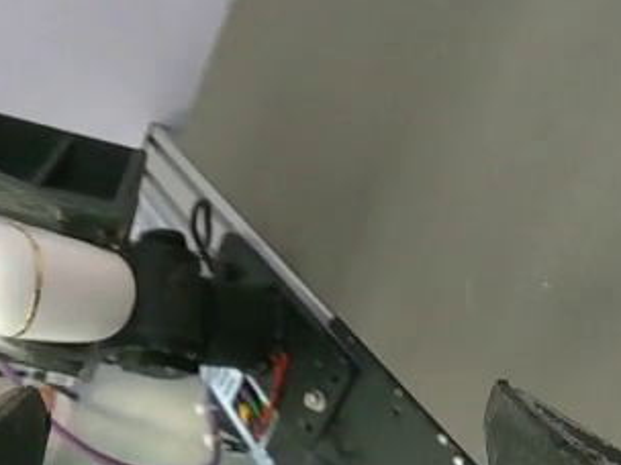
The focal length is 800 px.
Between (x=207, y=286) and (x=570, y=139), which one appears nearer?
(x=570, y=139)

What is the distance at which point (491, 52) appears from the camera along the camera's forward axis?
1.558 feet

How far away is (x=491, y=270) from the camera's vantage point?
1.462 ft

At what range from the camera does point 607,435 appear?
374mm

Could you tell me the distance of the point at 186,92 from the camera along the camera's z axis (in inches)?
32.07

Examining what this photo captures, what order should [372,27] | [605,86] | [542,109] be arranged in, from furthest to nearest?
[372,27]
[542,109]
[605,86]

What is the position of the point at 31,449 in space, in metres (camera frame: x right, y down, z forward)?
(-0.049, 0.038, 0.136)

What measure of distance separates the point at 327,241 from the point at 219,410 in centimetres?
17.2

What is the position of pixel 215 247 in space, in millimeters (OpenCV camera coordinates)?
(-81, 14, 678)

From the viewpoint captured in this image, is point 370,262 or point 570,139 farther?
point 370,262

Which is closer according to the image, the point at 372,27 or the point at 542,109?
the point at 542,109

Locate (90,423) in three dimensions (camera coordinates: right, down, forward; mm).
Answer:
(-231, 201, 821)

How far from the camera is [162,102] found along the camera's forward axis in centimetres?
80.6

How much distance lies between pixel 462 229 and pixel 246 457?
0.250 metres

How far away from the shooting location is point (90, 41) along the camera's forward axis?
74.4cm

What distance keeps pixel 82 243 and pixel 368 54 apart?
42.2 cm

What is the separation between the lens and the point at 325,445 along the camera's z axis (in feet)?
1.712

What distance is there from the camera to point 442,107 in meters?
0.499

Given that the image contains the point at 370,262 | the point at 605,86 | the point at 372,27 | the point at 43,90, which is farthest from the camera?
the point at 43,90

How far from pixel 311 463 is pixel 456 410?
0.423 feet

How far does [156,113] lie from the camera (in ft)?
2.656

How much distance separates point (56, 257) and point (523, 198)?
323mm

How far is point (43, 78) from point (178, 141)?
0.443 feet
